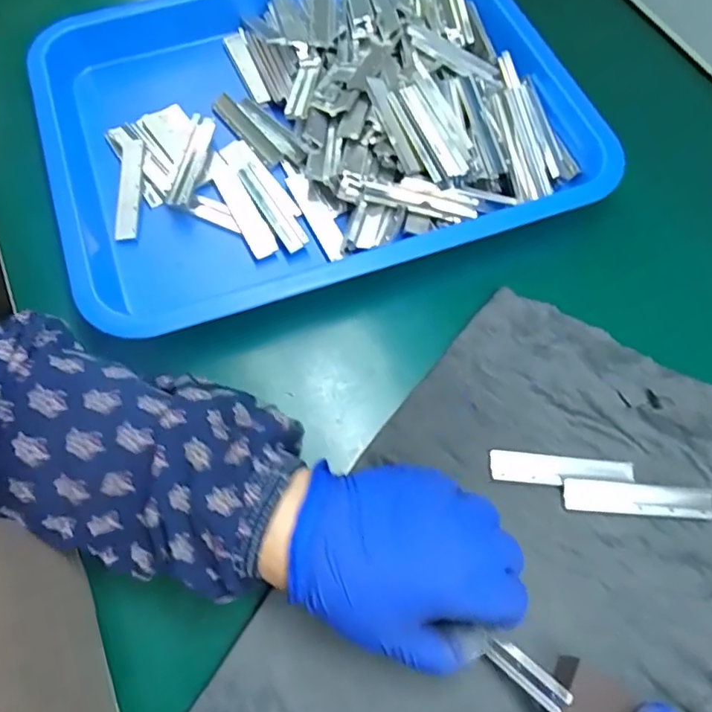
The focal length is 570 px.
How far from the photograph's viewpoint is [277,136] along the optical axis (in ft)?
1.41

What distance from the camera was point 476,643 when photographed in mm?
288

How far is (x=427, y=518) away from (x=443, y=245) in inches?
7.07

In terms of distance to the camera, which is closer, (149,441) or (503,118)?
(149,441)

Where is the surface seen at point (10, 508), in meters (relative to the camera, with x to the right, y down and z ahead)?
(-0.170, 0.075, 0.266)

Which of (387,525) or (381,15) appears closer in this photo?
(387,525)

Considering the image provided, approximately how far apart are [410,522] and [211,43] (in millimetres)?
436

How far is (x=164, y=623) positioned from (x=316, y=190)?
0.30 meters

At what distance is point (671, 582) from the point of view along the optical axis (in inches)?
13.08

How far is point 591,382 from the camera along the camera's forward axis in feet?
1.24

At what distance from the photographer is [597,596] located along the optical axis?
32.5 centimetres

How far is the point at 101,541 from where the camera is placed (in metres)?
0.27

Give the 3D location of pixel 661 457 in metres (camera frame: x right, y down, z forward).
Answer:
(0.179, 0.060, 0.358)

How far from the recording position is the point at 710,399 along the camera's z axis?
37.8 centimetres

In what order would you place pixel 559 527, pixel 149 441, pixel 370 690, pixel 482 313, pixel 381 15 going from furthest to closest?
pixel 381 15 > pixel 482 313 > pixel 559 527 > pixel 370 690 > pixel 149 441

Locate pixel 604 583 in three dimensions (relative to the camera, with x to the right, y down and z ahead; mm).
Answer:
(133, 123, 328)

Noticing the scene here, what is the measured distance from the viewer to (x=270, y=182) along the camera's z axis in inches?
16.22

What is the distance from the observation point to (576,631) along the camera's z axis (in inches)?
12.44

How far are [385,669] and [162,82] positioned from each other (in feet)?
1.56

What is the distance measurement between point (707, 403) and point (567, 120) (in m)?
0.22

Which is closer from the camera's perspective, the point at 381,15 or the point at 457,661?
the point at 457,661

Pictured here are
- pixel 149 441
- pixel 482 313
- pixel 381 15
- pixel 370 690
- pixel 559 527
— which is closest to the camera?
pixel 149 441

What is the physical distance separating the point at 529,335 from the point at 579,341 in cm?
3.3
